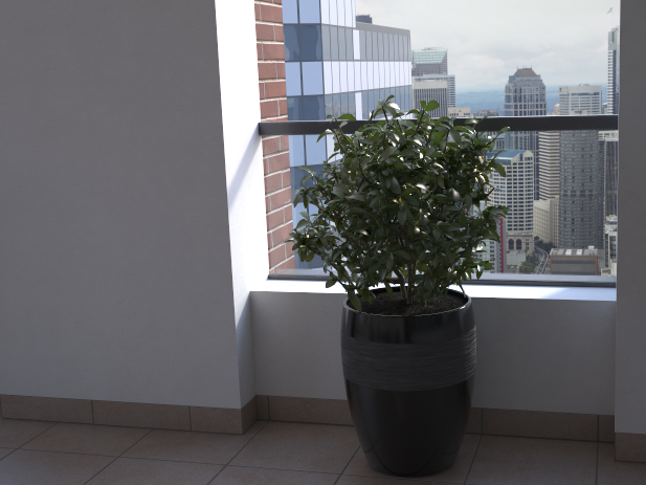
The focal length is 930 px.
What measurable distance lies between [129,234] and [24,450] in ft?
2.78

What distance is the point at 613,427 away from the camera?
3.11 meters

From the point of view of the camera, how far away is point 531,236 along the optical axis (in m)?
3.27

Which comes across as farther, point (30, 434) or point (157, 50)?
point (30, 434)

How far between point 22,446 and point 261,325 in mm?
947

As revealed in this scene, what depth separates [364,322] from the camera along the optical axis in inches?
112

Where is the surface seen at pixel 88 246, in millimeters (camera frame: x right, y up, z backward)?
(-848, -15, -3421)

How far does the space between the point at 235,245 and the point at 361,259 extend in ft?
2.05

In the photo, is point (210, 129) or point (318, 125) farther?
point (318, 125)

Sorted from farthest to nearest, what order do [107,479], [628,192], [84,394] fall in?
[84,394], [107,479], [628,192]

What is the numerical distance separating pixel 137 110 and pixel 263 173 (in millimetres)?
536

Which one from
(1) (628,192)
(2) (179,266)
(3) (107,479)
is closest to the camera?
(1) (628,192)

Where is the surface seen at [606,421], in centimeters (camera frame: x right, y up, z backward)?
(97, -61, -311)

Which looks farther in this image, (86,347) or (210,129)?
(86,347)

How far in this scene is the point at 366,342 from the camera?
284 centimetres

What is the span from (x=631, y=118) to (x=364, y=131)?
0.81 metres

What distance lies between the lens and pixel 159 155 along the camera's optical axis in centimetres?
327

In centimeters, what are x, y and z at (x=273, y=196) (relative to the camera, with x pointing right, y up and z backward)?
(-19, 17, -354)

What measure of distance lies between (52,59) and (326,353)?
1422 millimetres

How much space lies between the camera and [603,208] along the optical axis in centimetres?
318

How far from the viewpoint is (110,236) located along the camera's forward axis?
3.39 meters

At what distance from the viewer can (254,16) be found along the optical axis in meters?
3.44

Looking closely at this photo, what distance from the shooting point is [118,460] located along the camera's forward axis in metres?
3.22
